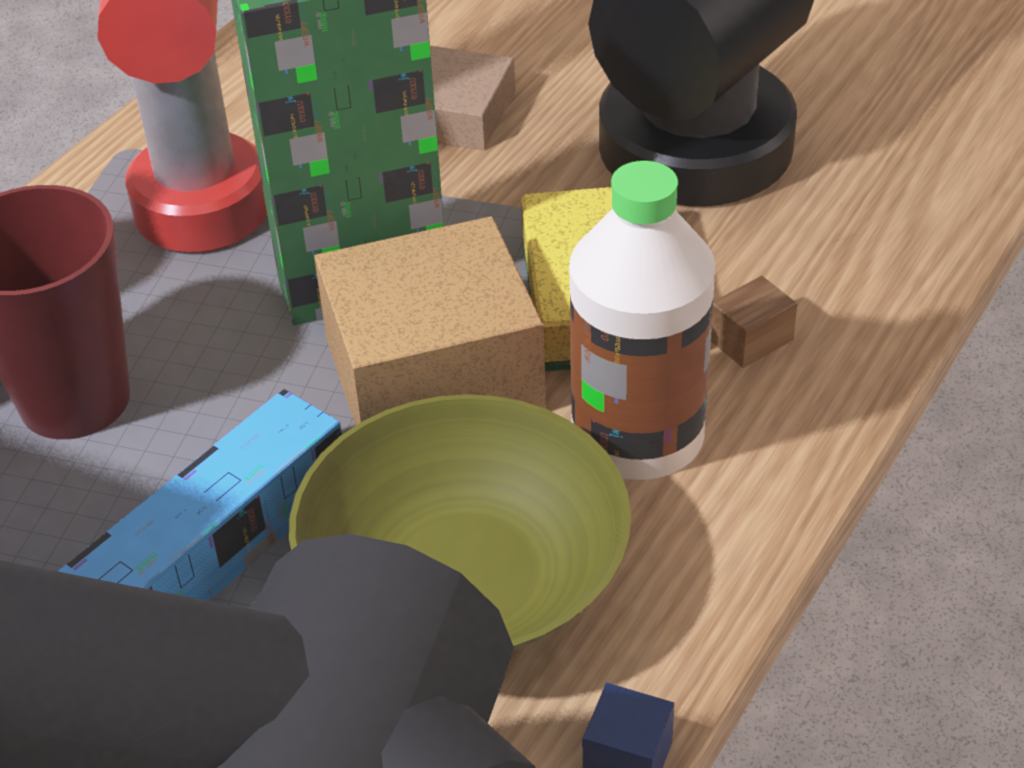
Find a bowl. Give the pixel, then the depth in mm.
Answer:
(479, 501), 869 mm

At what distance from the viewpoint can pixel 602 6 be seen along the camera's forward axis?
3.236 ft

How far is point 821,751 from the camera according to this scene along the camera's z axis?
5.560ft

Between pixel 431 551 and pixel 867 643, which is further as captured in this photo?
pixel 867 643

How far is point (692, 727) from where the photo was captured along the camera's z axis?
778mm

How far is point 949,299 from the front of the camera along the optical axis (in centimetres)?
97.3

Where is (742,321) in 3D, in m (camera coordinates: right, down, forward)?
(0.122, -0.033, 0.924)

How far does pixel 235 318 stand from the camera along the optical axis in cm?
97.9

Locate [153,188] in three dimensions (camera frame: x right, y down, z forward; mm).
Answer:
(-208, -113, 1009)

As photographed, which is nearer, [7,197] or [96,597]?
[96,597]

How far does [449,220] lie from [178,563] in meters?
0.316

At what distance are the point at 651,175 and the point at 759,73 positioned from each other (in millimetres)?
306

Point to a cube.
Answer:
[628, 730]

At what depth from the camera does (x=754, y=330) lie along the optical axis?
924mm

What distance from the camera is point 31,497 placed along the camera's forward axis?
0.888m

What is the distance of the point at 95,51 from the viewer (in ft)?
8.535

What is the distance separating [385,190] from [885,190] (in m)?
0.313

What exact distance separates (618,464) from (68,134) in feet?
5.775

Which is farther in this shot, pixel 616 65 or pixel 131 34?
pixel 616 65
